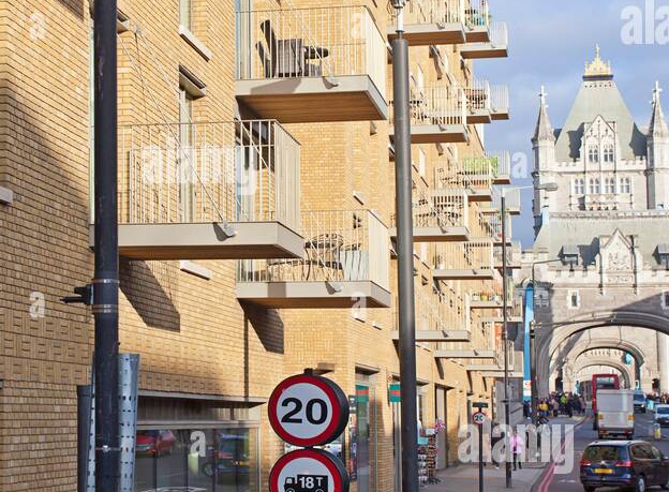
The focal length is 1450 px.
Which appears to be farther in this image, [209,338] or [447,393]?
[447,393]

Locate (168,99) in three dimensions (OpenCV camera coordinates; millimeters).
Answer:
(-1792, -1594, 15598)

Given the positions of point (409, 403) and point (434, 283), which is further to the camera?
point (434, 283)

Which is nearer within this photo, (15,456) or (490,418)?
(15,456)

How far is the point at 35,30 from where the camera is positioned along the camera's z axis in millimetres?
11374

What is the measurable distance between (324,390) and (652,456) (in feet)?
104

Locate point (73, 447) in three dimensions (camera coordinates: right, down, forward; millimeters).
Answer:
(-2220, 1720, 12228)

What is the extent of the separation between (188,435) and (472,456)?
40787 mm

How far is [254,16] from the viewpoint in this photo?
21.8 meters

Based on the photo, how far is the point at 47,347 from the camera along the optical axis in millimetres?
11665

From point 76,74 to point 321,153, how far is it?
1399 cm

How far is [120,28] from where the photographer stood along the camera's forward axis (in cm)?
1381

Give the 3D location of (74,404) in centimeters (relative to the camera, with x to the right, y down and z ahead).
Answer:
(-222, 136, 1225)

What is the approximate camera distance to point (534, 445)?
5917 centimetres

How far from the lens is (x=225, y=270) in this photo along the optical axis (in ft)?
60.1

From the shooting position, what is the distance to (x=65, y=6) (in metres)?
12.1

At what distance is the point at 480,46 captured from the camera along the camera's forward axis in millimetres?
53433

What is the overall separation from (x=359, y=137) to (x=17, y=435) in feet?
62.2

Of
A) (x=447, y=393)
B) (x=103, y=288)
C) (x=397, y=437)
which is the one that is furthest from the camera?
(x=447, y=393)

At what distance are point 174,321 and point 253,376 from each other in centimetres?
447

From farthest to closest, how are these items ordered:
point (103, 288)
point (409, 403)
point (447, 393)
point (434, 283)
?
1. point (447, 393)
2. point (434, 283)
3. point (409, 403)
4. point (103, 288)

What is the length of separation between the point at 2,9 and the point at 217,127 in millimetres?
6334

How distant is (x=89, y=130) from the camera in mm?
12964
